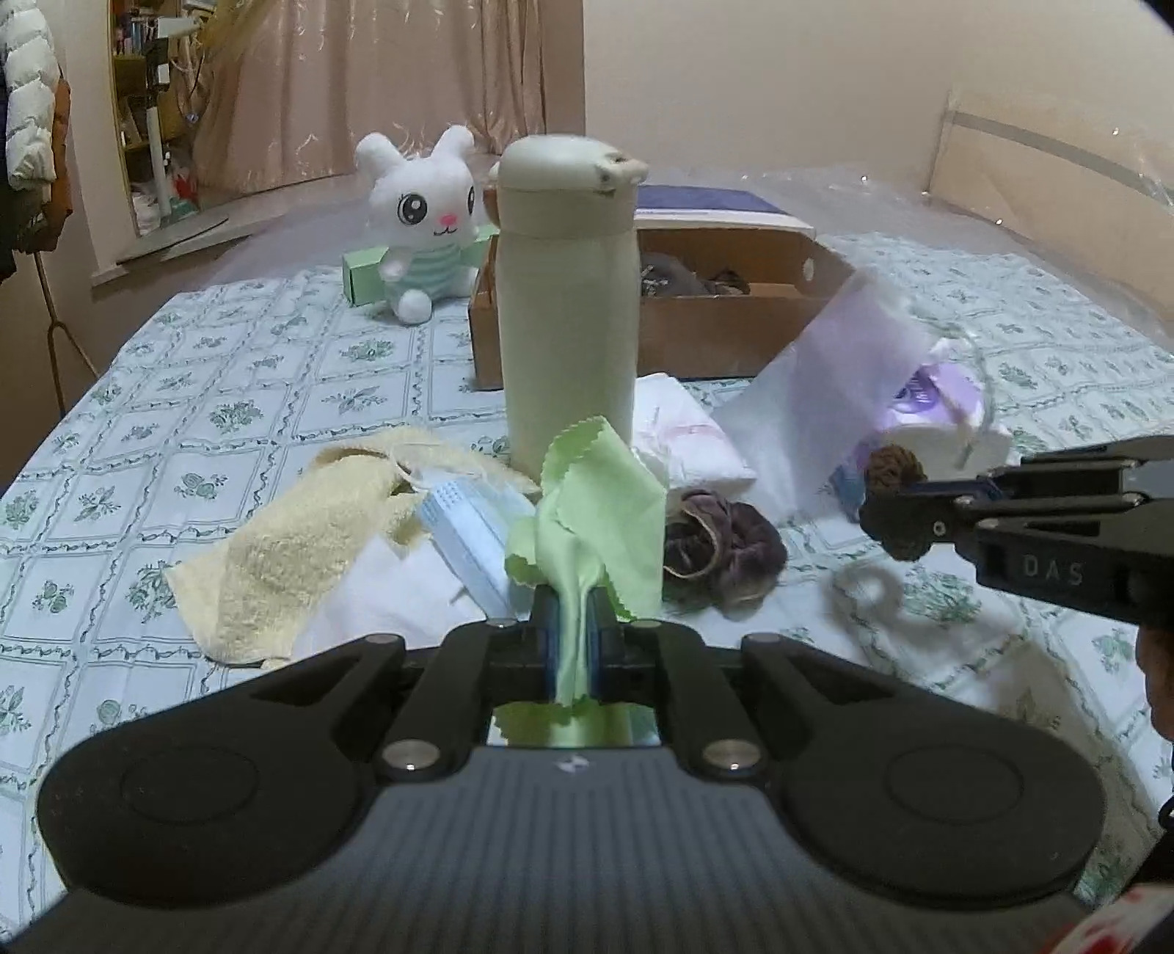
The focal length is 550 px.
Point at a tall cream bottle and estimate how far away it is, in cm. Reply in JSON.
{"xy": [569, 256], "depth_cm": 21.3}
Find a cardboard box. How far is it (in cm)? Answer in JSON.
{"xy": [723, 336], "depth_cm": 37.2}
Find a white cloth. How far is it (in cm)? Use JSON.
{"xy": [409, 594], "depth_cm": 16.8}
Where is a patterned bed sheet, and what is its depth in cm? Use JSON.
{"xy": [234, 385], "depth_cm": 40.5}
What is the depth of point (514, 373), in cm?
25.7
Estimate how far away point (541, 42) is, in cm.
152.7
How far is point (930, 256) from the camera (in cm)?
69.8
